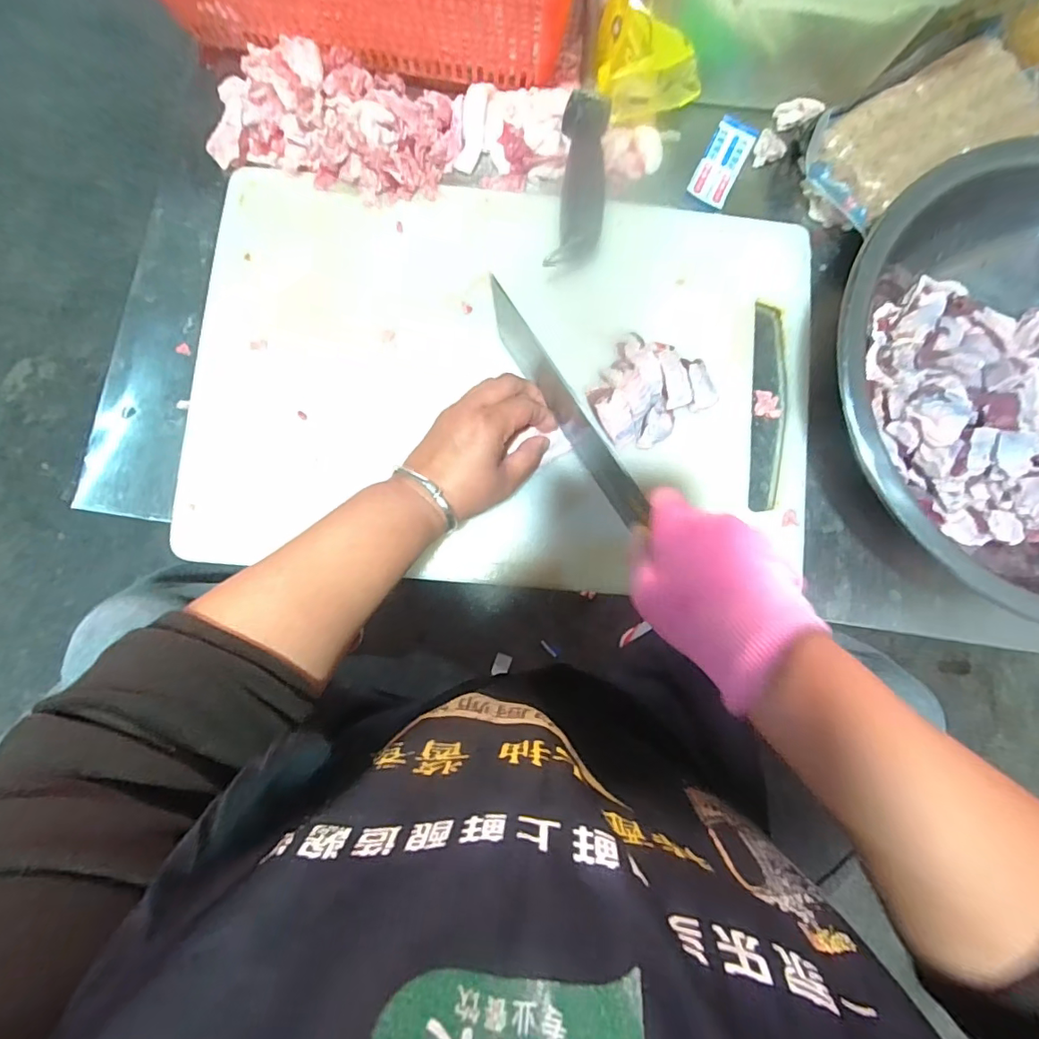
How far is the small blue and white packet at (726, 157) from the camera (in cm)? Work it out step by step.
Edges: (743, 122), (701, 204)
Actual size ≈ 7.9 cm
Size in pixels = √((743 - 701)² + (204 - 122)²) = 92 px
Focal length ≈ 500 px
Distance = focal length × actual size / size in pixels = 500 × 7.9 / 92 = 42.9 cm
